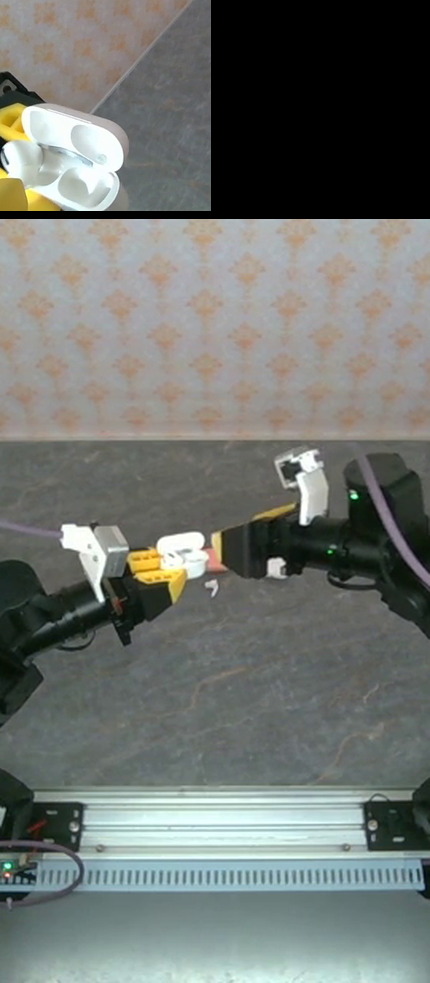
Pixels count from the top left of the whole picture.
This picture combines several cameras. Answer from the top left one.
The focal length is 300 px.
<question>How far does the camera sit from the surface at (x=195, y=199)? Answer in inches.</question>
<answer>18.2in.</answer>
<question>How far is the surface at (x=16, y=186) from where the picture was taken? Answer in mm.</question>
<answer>98mm.</answer>
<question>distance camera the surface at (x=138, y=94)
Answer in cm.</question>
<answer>67.9cm.</answer>
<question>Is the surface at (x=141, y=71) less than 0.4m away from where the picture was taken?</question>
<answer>No.</answer>
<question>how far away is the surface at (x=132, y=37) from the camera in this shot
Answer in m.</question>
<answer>0.801m.</answer>
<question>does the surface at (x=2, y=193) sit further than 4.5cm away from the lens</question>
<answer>Yes.</answer>
